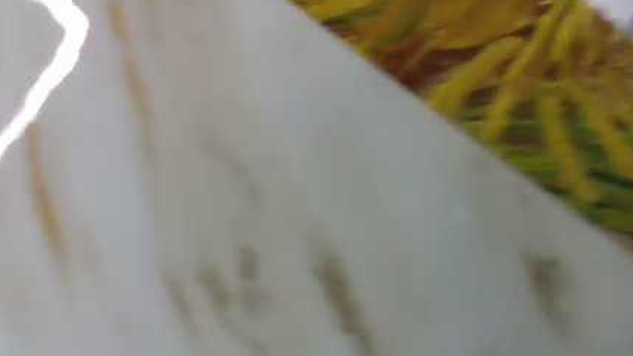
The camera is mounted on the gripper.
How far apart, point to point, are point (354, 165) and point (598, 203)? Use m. 0.114 meters
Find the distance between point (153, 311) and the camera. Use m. 0.329 meters
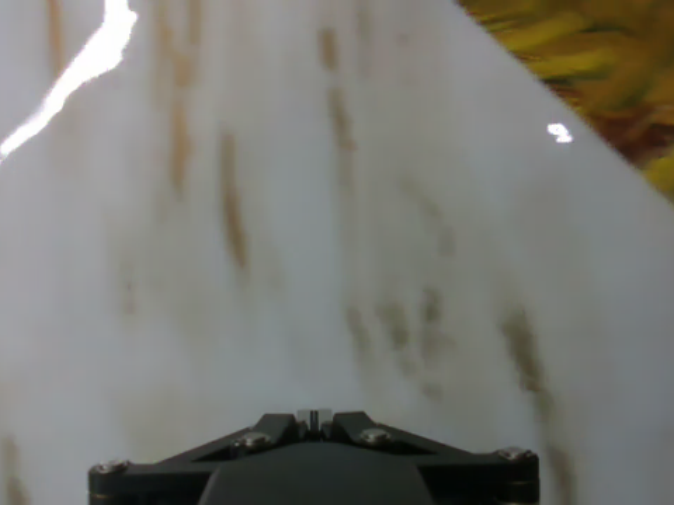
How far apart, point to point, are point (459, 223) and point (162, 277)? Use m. 0.149 meters
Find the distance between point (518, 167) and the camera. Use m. 0.303 meters
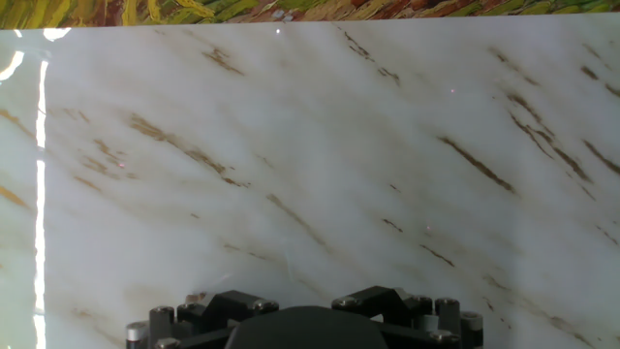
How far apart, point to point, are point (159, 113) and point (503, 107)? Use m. 0.332 meters
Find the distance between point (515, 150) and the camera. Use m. 0.427 meters
